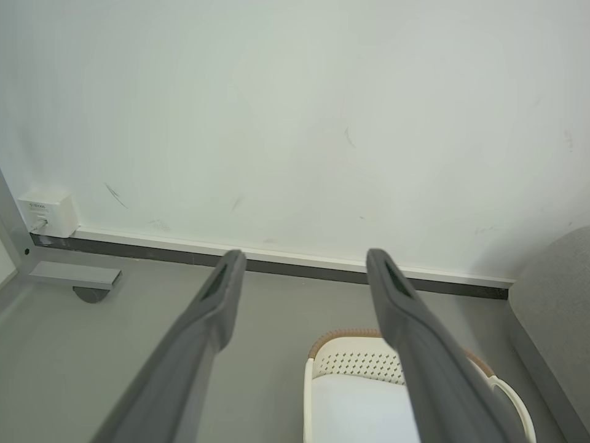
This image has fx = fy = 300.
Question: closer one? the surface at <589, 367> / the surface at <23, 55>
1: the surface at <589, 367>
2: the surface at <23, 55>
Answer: 1

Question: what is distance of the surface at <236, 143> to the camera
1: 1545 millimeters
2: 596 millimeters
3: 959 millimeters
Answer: 2

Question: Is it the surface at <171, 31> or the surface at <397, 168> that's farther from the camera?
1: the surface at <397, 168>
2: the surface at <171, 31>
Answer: 1

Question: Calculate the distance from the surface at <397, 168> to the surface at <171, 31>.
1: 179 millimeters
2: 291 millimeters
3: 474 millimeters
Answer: 3

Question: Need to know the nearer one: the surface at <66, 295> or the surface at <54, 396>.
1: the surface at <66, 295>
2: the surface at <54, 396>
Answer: 2

